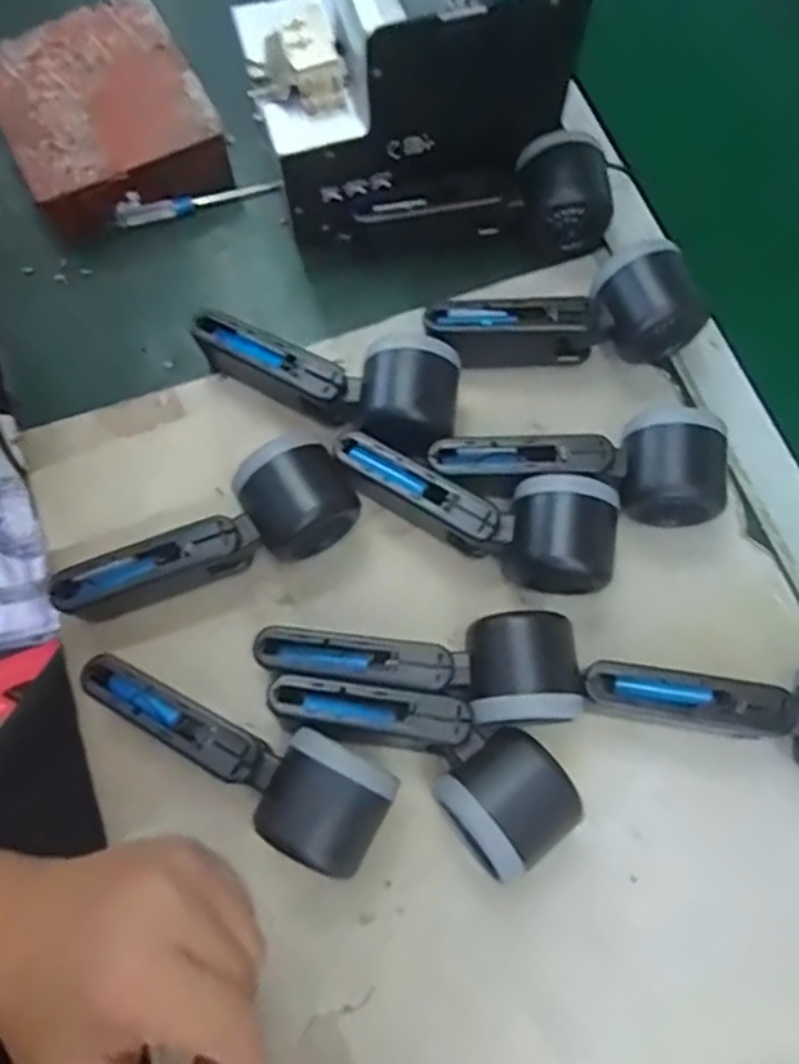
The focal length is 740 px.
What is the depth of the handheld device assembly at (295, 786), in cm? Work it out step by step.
Opposite edges: (85, 665), (374, 837)
Physical size ≈ 17.2 cm
Apparent size = √((374 - 85)² + (837 - 665)²) = 336 px
Distance = focal length × physical size / apparent size = 740 × 17.2 / 336 = 37.9 cm
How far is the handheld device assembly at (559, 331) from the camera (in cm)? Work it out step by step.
Opposite edges: (426, 333), (684, 259)
Physical size ≈ 16.5 cm
Apparent size = √((684 - 426)² + (333 - 259)²) = 268 px
Distance = focal length × physical size / apparent size = 740 × 16.5 / 268 = 45.6 cm
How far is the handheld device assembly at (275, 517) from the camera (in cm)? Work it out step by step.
Opposite edges: (61, 613), (328, 450)
Physical size ≈ 17.3 cm
Apparent size = √((328 - 61)² + (613 - 450)²) = 313 px
Distance = focal length × physical size / apparent size = 740 × 17.3 / 313 = 40.9 cm
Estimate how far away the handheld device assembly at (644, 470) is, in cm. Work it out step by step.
Opposite edges: (428, 463), (728, 463)
Physical size ≈ 17.3 cm
Apparent size = 728 - 428 = 300 px
Distance = focal length × physical size / apparent size = 740 × 17.3 / 300 = 42.7 cm
